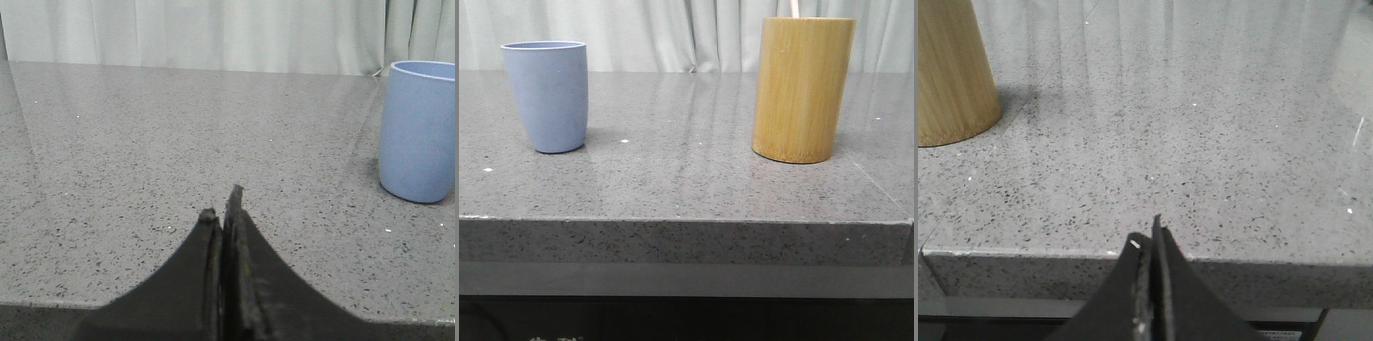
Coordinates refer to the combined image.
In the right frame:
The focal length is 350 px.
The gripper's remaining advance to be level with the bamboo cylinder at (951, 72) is 14.2 centimeters.
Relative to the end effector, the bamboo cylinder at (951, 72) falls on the left.
